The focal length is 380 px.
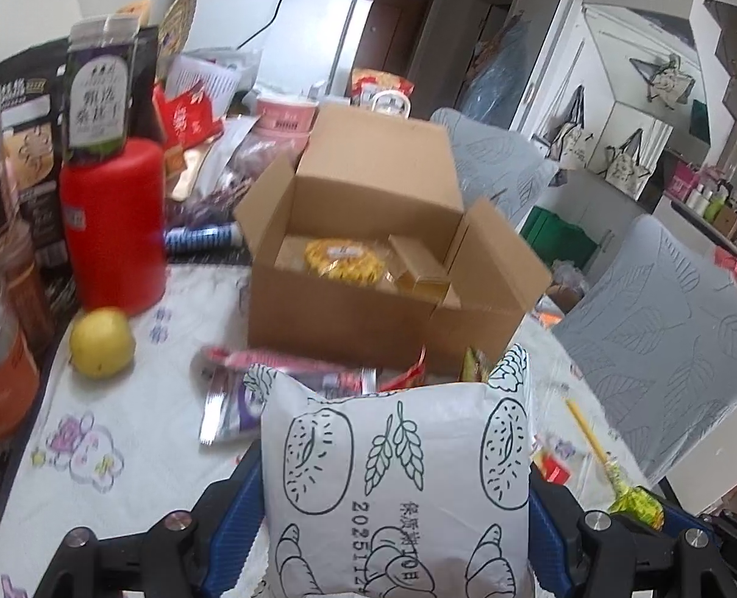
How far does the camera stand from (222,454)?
0.748 feet

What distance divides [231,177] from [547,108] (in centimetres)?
194.6

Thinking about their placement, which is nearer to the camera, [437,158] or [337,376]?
[337,376]

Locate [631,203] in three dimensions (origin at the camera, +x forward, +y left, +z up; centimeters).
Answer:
(176.9, -152.8, 62.2)

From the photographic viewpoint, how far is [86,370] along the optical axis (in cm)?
22.7

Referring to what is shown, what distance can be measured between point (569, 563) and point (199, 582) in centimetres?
7.6

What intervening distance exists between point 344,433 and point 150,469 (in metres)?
0.202

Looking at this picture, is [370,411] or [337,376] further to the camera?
[337,376]

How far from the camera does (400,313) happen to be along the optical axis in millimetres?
290

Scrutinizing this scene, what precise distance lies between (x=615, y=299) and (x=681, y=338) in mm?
166

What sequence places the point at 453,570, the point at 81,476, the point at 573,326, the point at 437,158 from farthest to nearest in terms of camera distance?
the point at 573,326, the point at 437,158, the point at 81,476, the point at 453,570

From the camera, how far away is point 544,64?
5.111ft

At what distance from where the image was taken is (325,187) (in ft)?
1.534

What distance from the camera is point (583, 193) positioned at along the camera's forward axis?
6.797ft

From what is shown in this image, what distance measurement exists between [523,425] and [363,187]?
43.0 cm

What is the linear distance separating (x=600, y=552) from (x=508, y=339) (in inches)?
11.03

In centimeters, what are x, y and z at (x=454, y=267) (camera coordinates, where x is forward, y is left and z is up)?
(49.9, -11.6, 4.4)

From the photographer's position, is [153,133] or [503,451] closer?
[503,451]

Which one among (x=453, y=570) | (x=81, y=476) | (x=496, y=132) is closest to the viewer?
(x=453, y=570)

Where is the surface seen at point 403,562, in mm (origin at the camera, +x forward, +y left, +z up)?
(69, -7, -59)

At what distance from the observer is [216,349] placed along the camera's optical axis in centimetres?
29.6

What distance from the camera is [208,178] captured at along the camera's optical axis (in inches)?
17.07

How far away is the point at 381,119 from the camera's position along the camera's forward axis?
1.968ft
